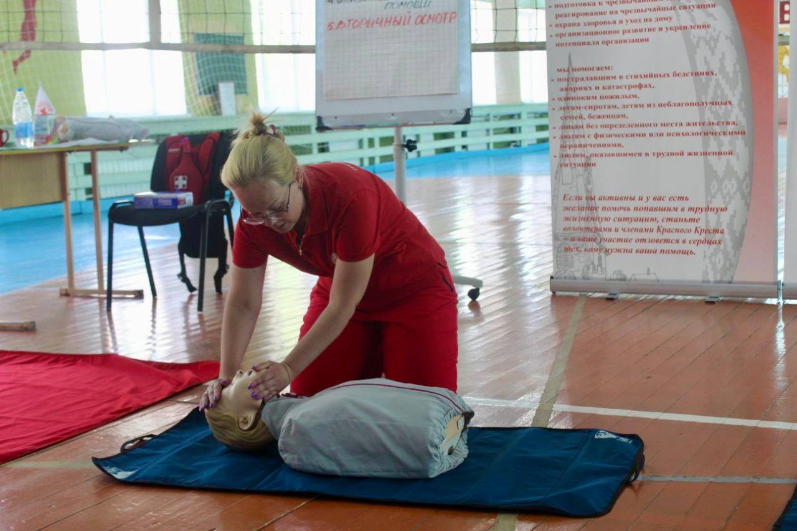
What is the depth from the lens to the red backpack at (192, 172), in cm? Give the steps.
Opposite edges: (198, 135), (198, 204)
Actual size parallel to the image plane ≈ 35.2 cm
Size in pixels = 204 − 135 = 69 px
Focal length ≈ 930 px
Distance from the camera = focal length × actual size ÷ size in pixels = 930 × 35.2 ÷ 69 = 474.4 cm
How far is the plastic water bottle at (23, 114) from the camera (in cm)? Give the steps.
Opposite edges: (19, 87), (25, 147)
Actual size parallel to the image plane ≈ 29.1 cm
Size in pixels = √((25 − 19)² + (147 − 87)²) = 60 px
Distance from the camera = focal length × actual size ÷ size in pixels = 930 × 29.1 ÷ 60 = 451.1 cm
